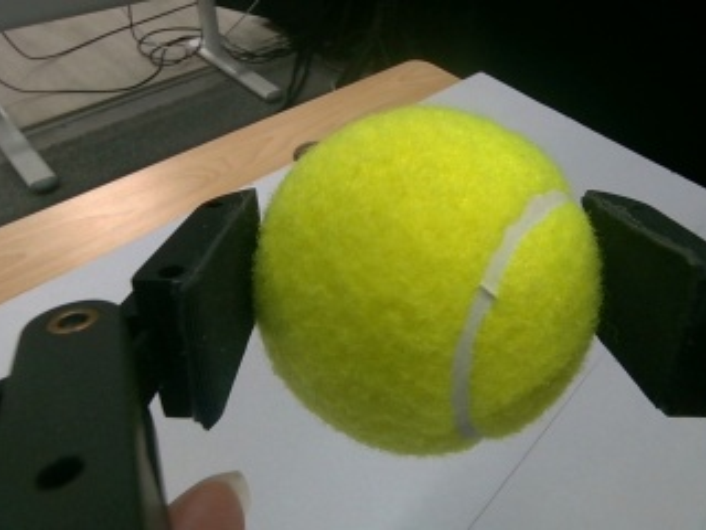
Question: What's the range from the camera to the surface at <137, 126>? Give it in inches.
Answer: 64 inches

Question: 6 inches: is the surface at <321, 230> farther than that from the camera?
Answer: no

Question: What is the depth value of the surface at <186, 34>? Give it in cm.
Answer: 207 centimetres

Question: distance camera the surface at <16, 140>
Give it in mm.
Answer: 1465 millimetres

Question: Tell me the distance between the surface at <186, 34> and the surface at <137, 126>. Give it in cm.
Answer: 70 centimetres

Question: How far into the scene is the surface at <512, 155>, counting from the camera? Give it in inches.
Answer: 3 inches

